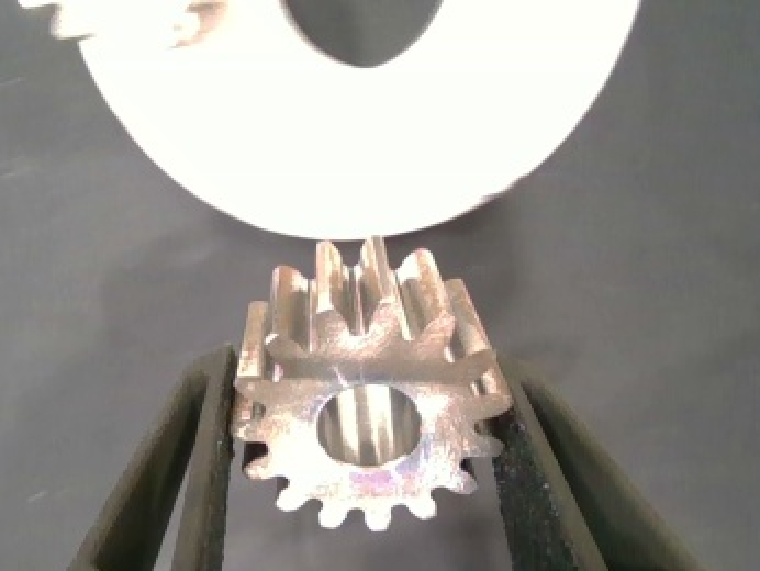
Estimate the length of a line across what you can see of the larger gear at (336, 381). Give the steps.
True size ≈ 3.9 cm
Edge pixels: (239, 372), (508, 397)
Apparent size = √((508 − 239)² + (397 − 372)²) = 270 px
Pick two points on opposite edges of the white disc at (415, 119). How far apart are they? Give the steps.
True size ≈ 12.3 cm
Edge pixels: (121, 119), (578, 119)
Apparent size = 578 − 121 = 457 px
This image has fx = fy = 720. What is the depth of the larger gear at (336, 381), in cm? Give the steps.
Depth = focal length × true size / apparent size = 720 × 3.9 / 270 = 10.4 cm
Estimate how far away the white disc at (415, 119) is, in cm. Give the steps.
Depth = focal length × true size / apparent size = 720 × 12.3 / 457 = 19.4 cm
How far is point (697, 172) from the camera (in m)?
0.211
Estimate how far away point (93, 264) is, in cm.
20.5
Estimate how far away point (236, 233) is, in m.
0.205
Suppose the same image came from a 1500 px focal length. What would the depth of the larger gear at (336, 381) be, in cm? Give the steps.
Depth = focal length × true size / apparent size = 1500 × 3.9 / 270 = 21.7 cm
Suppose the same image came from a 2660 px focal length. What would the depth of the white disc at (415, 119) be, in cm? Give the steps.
Depth = focal length × true size / apparent size = 2660 × 12.3 / 457 = 71.6 cm
